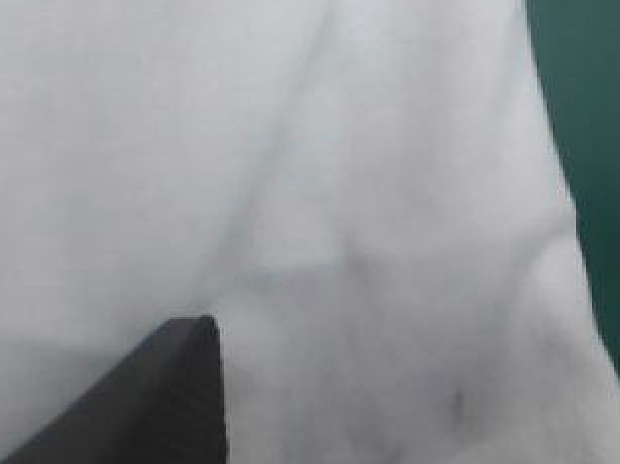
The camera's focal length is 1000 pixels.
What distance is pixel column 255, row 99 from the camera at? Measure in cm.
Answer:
14.7 centimetres
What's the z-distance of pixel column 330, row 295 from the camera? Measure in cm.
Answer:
15.5 centimetres
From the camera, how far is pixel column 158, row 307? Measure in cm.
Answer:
15.4 centimetres
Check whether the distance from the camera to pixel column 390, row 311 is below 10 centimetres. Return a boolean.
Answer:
False
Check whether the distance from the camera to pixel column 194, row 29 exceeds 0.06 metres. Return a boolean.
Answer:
True
